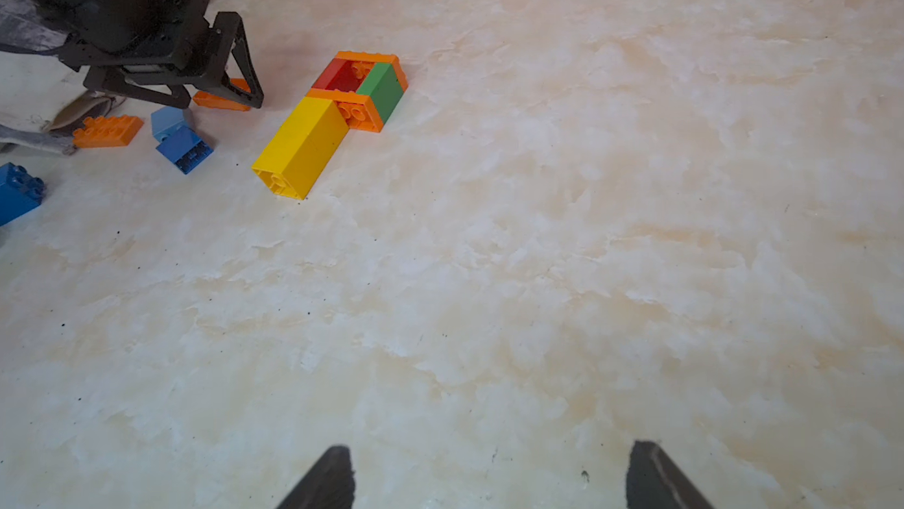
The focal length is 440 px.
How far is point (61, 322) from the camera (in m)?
0.33
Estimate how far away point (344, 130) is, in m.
0.39
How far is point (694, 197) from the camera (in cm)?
28.7
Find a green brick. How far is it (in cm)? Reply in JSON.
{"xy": [381, 86], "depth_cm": 37.7}
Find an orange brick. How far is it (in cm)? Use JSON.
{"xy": [109, 132], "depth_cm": 44.9}
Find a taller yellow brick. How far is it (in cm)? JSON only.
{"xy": [290, 164], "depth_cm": 34.0}
